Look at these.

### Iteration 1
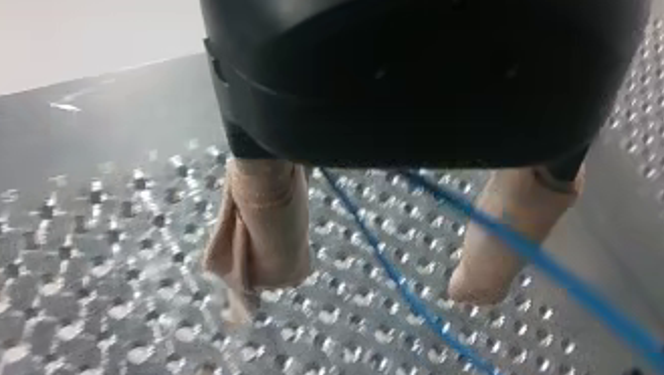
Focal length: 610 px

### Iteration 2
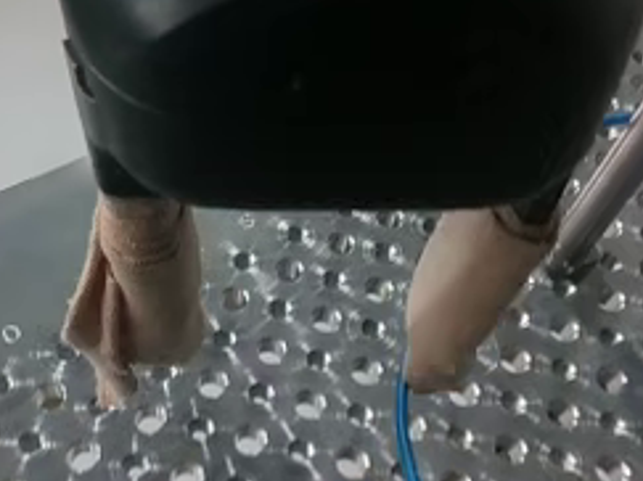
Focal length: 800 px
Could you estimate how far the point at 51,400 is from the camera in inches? about 8.6 inches
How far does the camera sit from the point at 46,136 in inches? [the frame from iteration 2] about 10.6 inches
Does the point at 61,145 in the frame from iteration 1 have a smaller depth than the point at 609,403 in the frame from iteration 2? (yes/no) no
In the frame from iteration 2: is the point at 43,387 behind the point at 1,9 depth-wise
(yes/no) no
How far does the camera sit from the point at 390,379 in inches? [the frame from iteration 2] about 9.2 inches
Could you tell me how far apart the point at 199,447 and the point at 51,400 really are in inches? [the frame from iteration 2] about 1.7 inches
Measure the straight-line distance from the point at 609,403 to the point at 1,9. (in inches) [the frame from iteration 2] about 9.9 inches
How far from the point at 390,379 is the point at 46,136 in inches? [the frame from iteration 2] about 5.5 inches
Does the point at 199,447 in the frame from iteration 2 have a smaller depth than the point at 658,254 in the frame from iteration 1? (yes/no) yes
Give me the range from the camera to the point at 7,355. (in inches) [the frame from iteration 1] about 9.2 inches
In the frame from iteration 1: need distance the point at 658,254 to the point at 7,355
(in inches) about 13.7 inches
